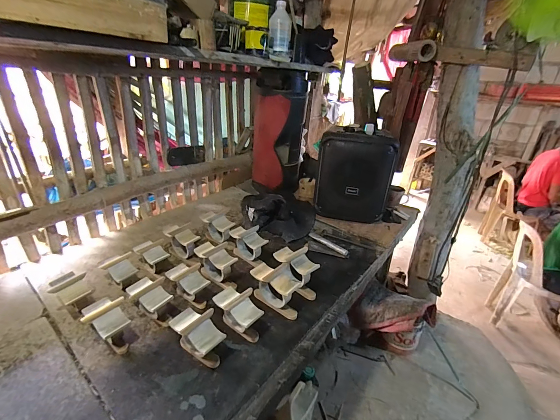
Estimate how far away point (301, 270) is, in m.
0.721
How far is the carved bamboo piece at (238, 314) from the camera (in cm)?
62.4
